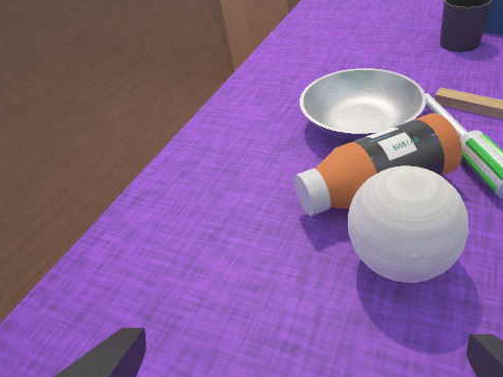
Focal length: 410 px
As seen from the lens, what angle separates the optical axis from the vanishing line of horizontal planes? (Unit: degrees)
Approximately 42°
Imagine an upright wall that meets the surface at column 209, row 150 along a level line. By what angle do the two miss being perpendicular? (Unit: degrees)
Approximately 0°
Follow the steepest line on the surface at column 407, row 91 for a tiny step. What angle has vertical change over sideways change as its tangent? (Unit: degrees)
Approximately 54°
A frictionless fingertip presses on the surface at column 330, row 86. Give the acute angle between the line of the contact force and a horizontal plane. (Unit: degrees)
Approximately 37°
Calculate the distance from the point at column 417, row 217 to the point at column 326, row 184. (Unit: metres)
Approximately 0.076 m
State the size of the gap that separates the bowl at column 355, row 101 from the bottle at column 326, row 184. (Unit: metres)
Approximately 0.007 m
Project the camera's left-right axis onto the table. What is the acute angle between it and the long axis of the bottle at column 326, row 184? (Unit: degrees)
Approximately 20°
